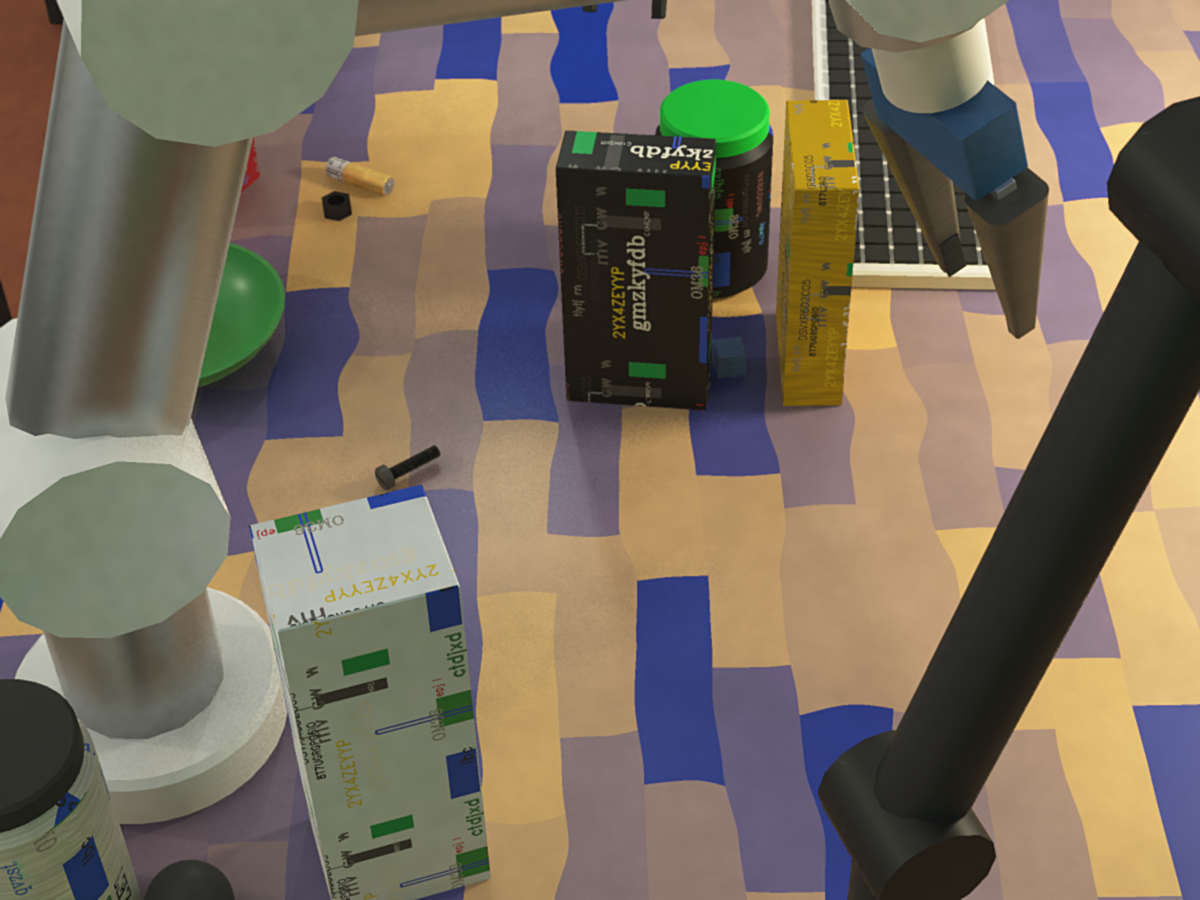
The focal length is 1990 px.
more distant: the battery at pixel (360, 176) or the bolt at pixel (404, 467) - the battery
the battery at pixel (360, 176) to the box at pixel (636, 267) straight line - 12.4 inches
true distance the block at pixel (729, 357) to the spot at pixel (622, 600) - 7.8 inches
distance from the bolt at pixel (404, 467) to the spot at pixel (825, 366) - 10.2 inches
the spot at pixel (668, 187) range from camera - 43.7 inches
